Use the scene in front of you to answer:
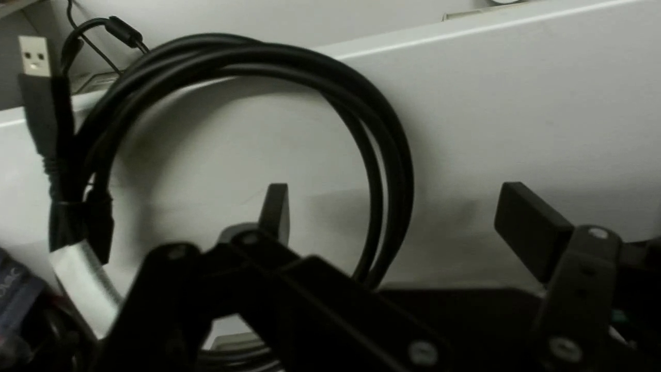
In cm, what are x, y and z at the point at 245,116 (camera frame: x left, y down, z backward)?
(3.9, -3.2, -17.0)

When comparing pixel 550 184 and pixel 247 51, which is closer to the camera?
pixel 247 51

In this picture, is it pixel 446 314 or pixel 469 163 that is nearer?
pixel 446 314

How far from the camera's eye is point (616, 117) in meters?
0.17

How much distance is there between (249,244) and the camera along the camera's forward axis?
0.11m

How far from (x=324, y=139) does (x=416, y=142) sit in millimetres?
44

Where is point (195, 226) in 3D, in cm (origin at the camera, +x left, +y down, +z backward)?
(7.5, 2.1, -20.9)

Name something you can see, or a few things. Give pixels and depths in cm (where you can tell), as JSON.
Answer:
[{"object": "shelf", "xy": [490, 129], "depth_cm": 17.6}, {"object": "black cable", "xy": [402, 170]}]

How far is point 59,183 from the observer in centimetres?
15.9

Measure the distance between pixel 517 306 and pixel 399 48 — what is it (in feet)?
0.35

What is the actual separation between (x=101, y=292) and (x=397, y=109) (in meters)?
0.16

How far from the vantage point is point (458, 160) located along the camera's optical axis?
7.34 inches

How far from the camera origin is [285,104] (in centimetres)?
16.7

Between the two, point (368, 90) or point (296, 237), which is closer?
point (368, 90)

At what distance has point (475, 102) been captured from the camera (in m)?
0.17

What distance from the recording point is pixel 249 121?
0.17m

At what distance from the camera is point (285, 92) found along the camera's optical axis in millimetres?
163

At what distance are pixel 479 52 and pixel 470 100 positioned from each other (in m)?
0.02
